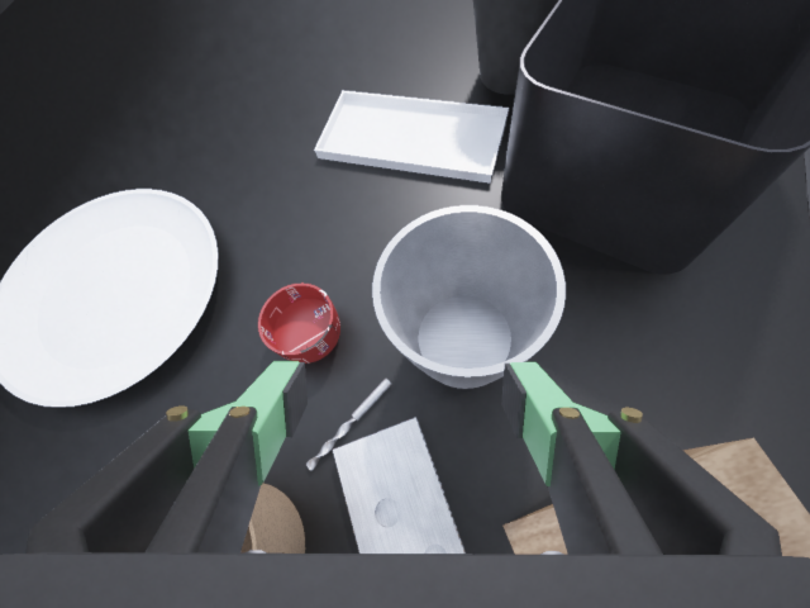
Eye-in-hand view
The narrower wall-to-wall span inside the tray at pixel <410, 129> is 7 centimetres.
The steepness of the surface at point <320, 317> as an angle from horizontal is 0 degrees.
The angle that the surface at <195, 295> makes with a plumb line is 68 degrees.
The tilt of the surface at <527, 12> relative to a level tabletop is 82 degrees.
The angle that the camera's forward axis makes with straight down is 25 degrees.
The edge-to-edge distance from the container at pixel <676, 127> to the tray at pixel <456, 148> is 1 centimetre.
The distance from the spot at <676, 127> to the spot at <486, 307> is 14 centimetres.
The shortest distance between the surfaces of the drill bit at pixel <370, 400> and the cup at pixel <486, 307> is 2 centimetres.
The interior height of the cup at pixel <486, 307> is 8 centimetres.
